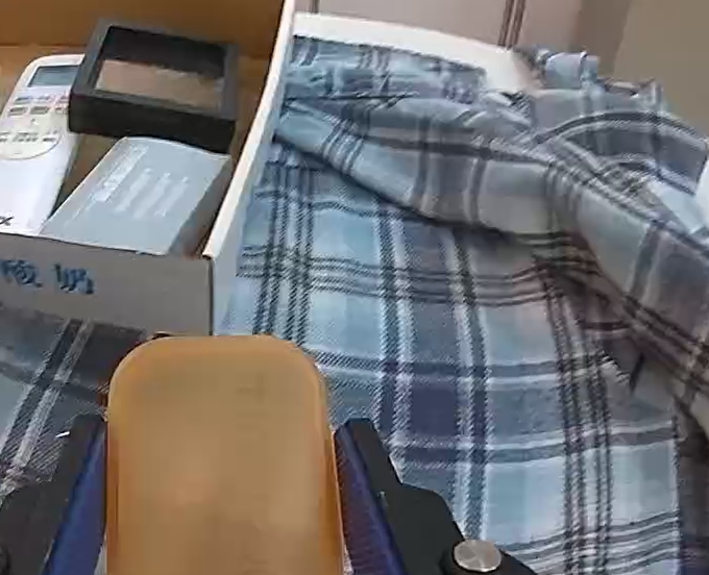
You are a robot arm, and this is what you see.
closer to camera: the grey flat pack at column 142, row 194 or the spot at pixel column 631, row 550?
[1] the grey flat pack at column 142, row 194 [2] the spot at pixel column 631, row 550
[2]
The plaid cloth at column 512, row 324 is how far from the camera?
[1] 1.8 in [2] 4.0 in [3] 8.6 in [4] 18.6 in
[3]
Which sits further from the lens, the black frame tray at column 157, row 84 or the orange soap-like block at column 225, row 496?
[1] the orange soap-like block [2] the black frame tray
[2]
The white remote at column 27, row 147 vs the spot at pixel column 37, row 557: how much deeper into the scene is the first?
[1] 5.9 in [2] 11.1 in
[1]
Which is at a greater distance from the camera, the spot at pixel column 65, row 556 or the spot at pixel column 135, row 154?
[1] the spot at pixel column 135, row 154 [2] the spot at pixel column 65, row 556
[1]
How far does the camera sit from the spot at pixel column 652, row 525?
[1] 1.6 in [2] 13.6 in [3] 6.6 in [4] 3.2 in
[3]
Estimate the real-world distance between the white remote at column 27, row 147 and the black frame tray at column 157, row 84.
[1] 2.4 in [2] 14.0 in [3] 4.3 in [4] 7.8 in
[1]
